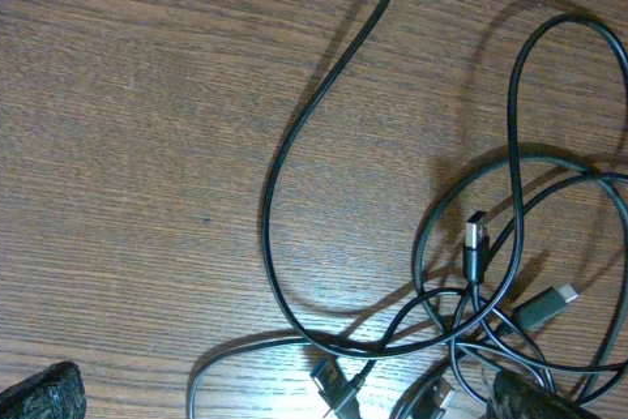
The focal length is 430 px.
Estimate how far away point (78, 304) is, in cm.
19.2
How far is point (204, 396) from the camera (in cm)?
21.6
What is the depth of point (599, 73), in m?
0.19
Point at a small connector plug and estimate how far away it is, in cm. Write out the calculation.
Pixel: (474, 249)
Edge pixels: (471, 283), (480, 212)
Size in pixels = sqrt((480 - 471)^2 + (283 - 212)^2) = 72 px
Actual size: about 3.4 cm
Depth = focal length * actual size / size in pixels = 430 * 3.4 / 72 = 20.3 cm
